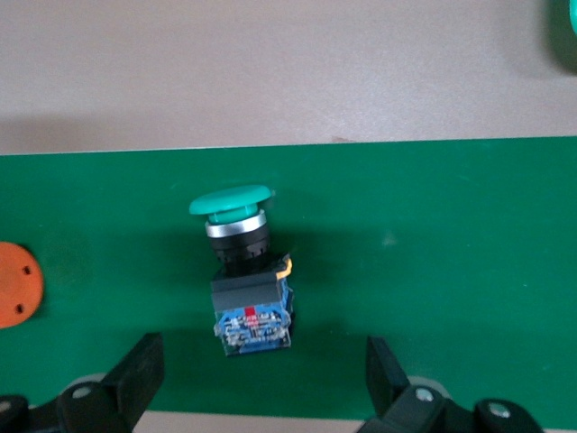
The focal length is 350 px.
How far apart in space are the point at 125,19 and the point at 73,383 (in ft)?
0.803

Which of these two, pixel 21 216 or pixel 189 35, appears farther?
pixel 189 35

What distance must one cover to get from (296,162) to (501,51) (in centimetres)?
16.5

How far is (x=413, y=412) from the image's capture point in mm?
97

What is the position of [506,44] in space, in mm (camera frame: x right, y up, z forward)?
(140, 113, 225)

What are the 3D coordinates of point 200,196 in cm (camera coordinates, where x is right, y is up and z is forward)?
(-4.7, 1.1, 18.1)

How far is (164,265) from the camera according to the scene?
18.8 centimetres

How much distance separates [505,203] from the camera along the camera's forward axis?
17.0cm

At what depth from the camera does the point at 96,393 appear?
0.106m

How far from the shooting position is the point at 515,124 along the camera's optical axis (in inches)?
9.04

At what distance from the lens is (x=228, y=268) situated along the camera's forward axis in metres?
0.157

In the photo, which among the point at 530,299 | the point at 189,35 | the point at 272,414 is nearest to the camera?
the point at 530,299

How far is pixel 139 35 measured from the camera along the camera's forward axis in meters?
0.250

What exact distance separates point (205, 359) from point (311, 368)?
0.194 ft

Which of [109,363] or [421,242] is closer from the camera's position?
[421,242]

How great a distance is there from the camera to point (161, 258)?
0.188 m

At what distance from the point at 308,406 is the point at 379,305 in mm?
69

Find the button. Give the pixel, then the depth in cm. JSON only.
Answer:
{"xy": [242, 271], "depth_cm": 15.3}
